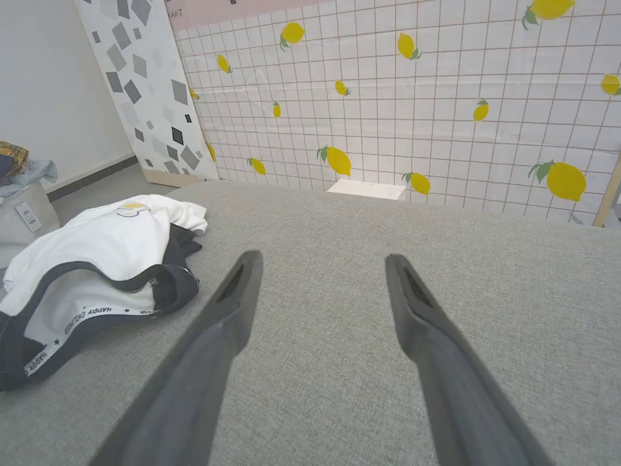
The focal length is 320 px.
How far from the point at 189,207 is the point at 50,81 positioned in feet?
5.727

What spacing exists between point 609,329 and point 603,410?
0.216ft

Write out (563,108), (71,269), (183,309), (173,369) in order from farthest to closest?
(563,108) > (183,309) > (71,269) > (173,369)

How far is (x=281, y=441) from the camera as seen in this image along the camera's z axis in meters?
0.184

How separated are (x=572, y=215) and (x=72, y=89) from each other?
2.163 metres

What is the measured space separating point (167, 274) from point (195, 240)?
110 millimetres

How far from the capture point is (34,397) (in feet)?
0.777

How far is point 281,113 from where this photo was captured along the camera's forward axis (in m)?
1.014

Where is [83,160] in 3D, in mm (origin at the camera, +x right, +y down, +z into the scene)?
(-1254, -403, 1742)

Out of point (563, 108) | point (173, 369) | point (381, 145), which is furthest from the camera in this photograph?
point (381, 145)

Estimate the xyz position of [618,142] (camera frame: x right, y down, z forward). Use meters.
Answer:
(0.627, -0.185, 0.624)

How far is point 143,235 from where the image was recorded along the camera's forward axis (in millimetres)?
304

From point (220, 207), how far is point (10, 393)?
0.301 m

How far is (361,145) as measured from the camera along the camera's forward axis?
3.045ft

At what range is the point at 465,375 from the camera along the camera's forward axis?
0.066 metres

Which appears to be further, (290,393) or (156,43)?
(156,43)

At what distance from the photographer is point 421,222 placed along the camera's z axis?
358 millimetres

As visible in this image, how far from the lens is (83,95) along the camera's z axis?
1.657 metres

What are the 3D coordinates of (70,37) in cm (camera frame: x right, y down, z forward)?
(-116.7, -95.1, 149.5)

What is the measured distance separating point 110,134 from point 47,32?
21.38 inches

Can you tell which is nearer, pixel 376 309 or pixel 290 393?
pixel 290 393

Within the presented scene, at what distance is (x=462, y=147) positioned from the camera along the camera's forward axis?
79.0 cm

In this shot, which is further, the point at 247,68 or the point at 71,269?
the point at 247,68
